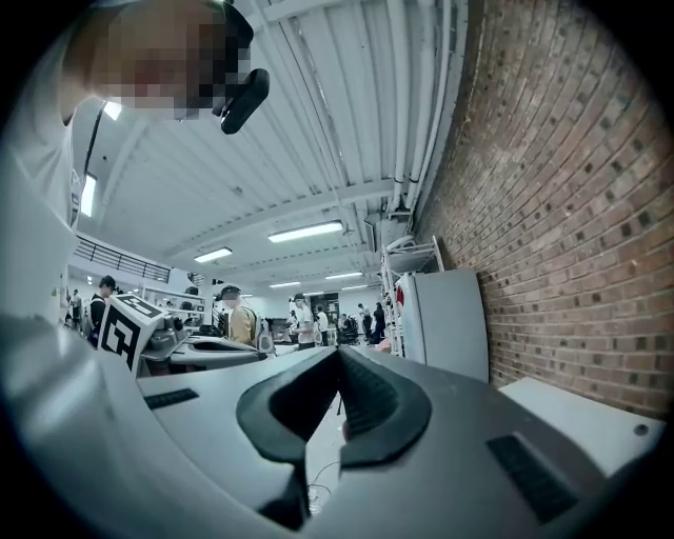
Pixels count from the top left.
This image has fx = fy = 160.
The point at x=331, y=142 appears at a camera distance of 1.4 metres.
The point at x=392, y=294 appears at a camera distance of 1.6 metres.
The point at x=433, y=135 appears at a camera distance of 0.9 metres.
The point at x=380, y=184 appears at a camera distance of 1.9 metres.
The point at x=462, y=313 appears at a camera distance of 0.9 metres.
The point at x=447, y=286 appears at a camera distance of 1.0 metres.
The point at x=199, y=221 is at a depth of 2.3 metres.
